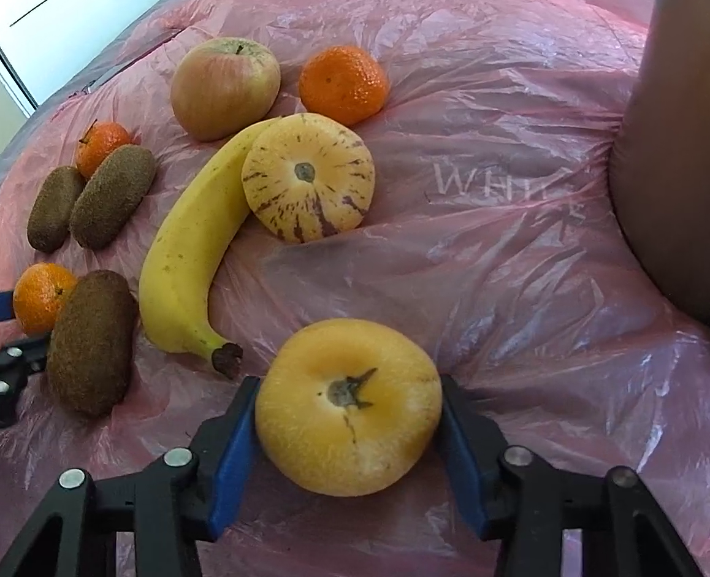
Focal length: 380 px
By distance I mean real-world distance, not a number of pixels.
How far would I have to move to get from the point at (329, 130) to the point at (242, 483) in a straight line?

Straight-line distance, the point at (329, 130) to the point at (242, 483): 0.122 m.

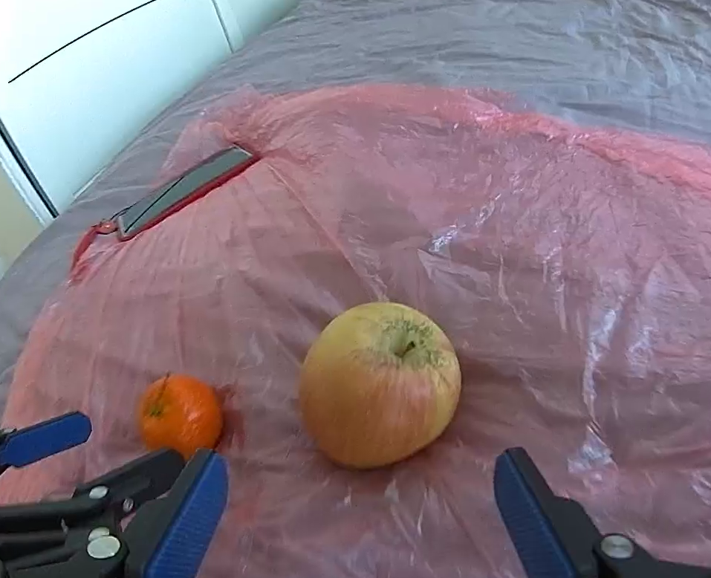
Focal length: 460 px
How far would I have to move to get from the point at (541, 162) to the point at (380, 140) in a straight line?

Straight-line distance, the point at (541, 162) to the point at (380, 140): 0.118 m.

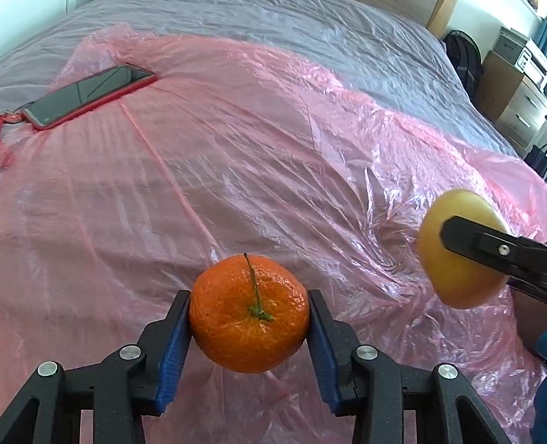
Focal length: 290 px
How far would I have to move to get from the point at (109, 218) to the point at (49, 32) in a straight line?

Straight-line distance, the point at (109, 218) to the point at (49, 32): 0.498 m.

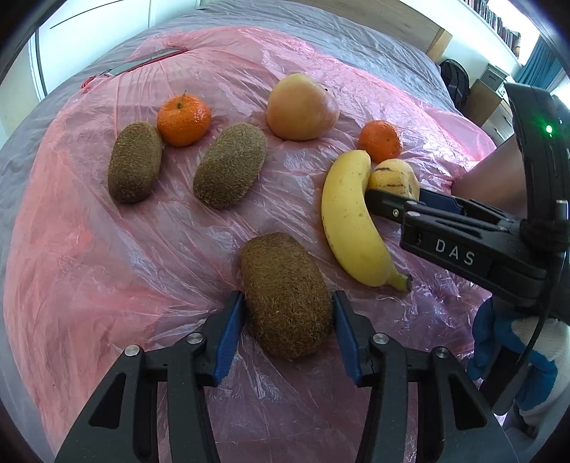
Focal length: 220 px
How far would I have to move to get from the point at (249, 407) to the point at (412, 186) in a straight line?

Straight-line distance, the point at (249, 407) to the point at (412, 186): 0.181 m.

